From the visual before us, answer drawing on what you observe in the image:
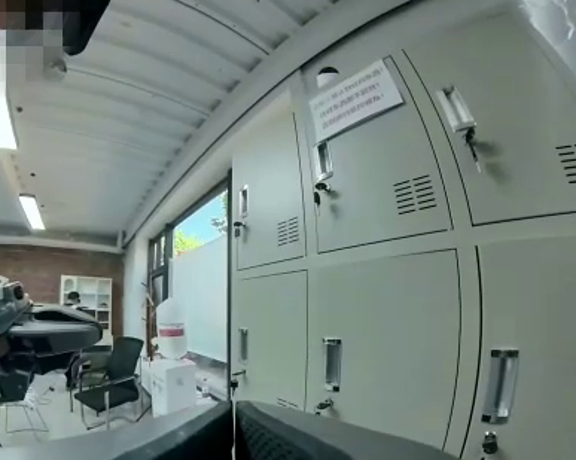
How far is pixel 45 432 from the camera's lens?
76.2 cm

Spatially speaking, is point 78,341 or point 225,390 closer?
point 78,341

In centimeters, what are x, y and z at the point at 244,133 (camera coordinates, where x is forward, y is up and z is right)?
(181.3, 79.3, -32.0)

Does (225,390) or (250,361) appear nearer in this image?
(250,361)

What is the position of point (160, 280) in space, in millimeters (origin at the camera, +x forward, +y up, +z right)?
(3319, -791, -2148)

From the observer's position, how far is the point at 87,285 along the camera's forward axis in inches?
128.42

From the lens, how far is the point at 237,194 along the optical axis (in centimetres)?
78.9

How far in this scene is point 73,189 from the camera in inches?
93.72

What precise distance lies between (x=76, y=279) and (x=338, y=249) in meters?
5.06

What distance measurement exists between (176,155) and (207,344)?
216.4 cm

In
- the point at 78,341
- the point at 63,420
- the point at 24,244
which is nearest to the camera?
the point at 78,341

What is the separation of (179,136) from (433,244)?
2.41m

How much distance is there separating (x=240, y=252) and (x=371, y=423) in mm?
578

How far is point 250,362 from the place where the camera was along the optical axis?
57.0 cm

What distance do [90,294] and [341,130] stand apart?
504.3 cm

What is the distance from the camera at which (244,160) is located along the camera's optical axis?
805 millimetres

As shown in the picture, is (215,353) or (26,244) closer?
(215,353)

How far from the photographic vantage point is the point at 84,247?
344.1 cm

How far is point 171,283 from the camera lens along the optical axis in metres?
2.91

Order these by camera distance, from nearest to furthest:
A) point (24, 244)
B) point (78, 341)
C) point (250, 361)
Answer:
point (78, 341) < point (250, 361) < point (24, 244)

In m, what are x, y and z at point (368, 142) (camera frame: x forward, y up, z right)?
(0.500, 0.192, 0.176)

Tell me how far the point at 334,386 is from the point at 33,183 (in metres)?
3.98

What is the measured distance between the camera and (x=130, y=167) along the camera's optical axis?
2.36 metres
